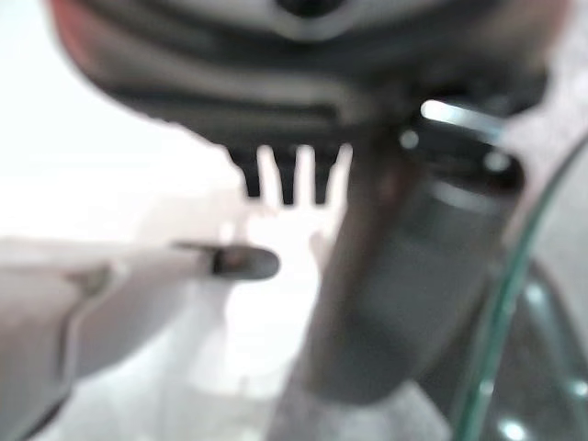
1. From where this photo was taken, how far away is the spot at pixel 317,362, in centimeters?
About 8.7 cm.
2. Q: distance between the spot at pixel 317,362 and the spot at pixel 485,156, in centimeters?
About 7.1 cm.
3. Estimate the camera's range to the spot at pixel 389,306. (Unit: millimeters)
About 63 mm.
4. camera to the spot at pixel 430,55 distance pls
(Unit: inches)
About 1.7 in.
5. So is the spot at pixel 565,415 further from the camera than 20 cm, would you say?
No.
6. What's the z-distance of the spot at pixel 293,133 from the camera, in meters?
About 0.063 m.
